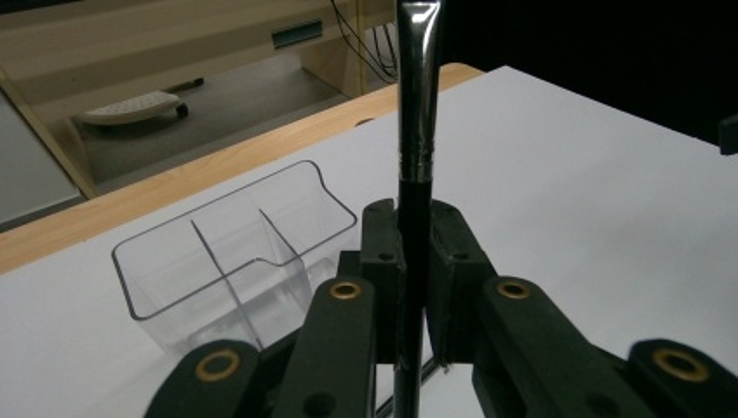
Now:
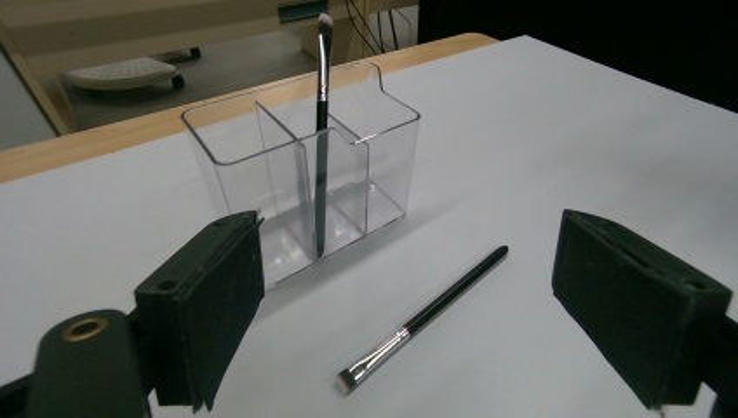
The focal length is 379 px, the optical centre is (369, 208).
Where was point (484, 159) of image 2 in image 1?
hidden
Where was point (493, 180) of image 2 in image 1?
hidden
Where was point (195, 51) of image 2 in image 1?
[198, 79]
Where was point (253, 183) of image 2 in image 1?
[179, 324]
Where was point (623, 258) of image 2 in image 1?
on the gripper
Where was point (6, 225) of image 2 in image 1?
out of view
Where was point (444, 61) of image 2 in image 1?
hidden
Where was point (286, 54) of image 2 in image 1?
[287, 74]
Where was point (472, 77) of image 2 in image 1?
[447, 123]
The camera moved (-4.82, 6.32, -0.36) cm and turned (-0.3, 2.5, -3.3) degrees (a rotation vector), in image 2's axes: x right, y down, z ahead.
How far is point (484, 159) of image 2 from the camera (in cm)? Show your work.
Same point in image 1: hidden, so can't triangulate
Estimated depth: about 35.3 cm
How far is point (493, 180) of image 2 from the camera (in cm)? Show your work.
Same point in image 1: hidden, so can't triangulate
Estimated depth: about 33.0 cm
